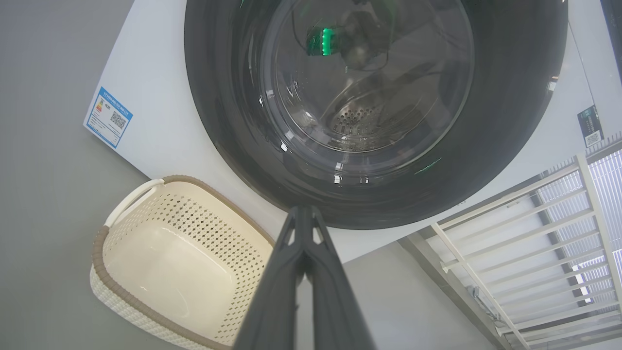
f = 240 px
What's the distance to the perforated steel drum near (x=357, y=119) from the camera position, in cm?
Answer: 39.1 centimeters
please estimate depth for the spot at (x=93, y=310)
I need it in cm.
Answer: 33.8 centimeters
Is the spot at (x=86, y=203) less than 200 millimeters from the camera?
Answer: no
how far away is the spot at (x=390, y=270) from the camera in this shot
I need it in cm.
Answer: 124.4 centimeters
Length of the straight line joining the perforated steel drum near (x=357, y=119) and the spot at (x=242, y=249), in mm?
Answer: 372 millimeters
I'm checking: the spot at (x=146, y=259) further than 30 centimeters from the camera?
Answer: yes
